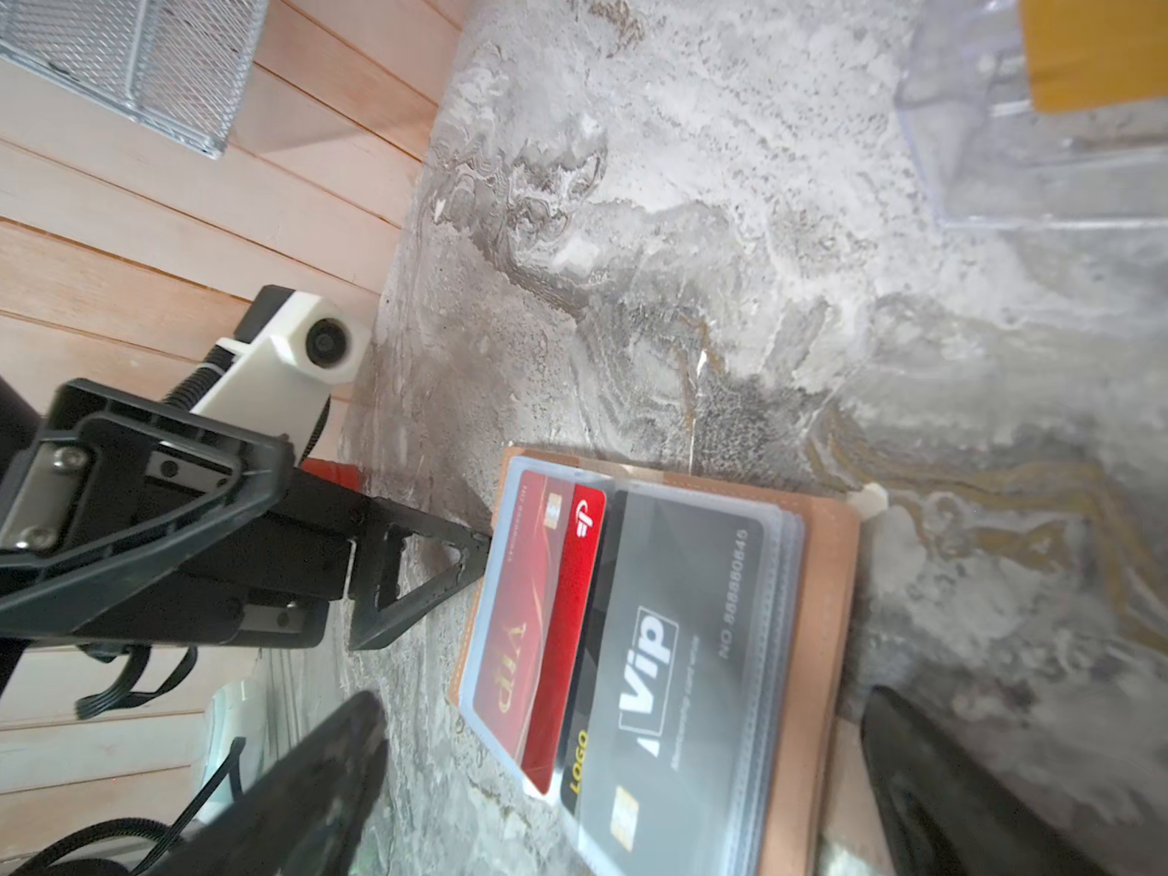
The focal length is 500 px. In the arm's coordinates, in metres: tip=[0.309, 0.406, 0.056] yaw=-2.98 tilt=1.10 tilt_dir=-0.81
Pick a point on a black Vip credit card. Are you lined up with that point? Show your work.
Black Vip credit card: at (658, 699)
Where the gripper would land if lowered straight down: (714, 703)
Error right in the image ~ -0.017 m
Error up in the image ~ 0.000 m
Image right, in the arm's axes = (cos(yaw), sin(yaw)) = (cos(-2.98), sin(-2.98)) = (-0.987, -0.161)
Image up, in the arm's axes = (-sin(yaw), cos(yaw)) = (0.161, -0.987)
Move = error right * image right + error up * image up = -0.017 * (-0.987, -0.161) + 0.000 * (0.161, -0.987) = (0.017, 0.003) m
Goal = tip + move = (0.309, 0.406) + (0.017, 0.003) = (0.326, 0.409) m
Distance to move = sqrt(0.017**2 + 0.003**2) = 0.017 m
Lined up (within 0.02 m)? 0.017 < 0.02, so yes
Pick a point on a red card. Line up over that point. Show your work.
Red card: at (589, 499)
Where the gripper would land if lowered straight down: (714, 703)
Error right in the image ~ -0.042 m
Error up in the image ~ 0.051 m
Image right, in the arm's axes = (cos(yaw), sin(yaw)) = (cos(-2.98), sin(-2.98)) = (-0.987, -0.161)
Image up, in the arm's axes = (-sin(yaw), cos(yaw)) = (0.161, -0.987)
Move = error right * image right + error up * image up = -0.042 * (-0.987, -0.161) + 0.051 * (0.161, -0.987) = (0.050, -0.044) m
Goal = tip + move = (0.309, 0.406) + (0.050, -0.044) = (0.359, 0.362) m
Distance to move = sqrt(0.050**2 + (-0.044)**2) = 0.067 m
Lined up already (within 0.02 m)? 0.067 >= 0.02, so no
